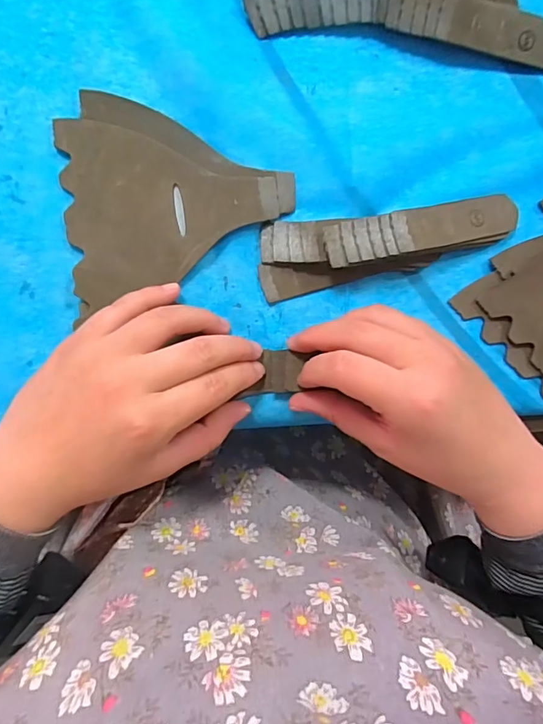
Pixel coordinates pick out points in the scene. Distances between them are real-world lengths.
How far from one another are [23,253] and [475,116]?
299 mm

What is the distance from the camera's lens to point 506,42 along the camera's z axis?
30.8 cm

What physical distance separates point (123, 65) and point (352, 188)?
6.23 inches

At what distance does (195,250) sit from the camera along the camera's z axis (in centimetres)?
28.7

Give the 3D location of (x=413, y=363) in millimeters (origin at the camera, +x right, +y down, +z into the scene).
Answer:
(72, 1, 243)

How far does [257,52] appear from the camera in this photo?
296 mm

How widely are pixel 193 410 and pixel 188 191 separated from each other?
5.23 inches

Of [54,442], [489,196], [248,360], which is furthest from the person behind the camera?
[489,196]

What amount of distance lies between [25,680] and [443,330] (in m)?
0.291

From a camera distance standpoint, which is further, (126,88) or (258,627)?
(126,88)

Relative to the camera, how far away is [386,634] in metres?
0.219

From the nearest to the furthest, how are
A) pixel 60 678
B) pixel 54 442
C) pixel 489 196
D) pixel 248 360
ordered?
1. pixel 60 678
2. pixel 54 442
3. pixel 248 360
4. pixel 489 196

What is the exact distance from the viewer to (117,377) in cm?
23.6

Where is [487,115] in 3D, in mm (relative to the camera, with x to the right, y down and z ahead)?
(144, -164, 315)

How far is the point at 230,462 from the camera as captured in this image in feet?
1.152

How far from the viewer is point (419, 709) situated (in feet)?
0.628

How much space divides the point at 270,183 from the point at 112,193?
9.5cm

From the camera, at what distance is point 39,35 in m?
0.283

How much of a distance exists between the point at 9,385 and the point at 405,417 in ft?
0.738

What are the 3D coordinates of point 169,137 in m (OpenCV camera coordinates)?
(-0.062, -0.135, 0.284)

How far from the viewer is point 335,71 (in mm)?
304

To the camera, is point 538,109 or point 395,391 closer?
point 395,391

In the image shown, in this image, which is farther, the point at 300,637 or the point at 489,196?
the point at 489,196
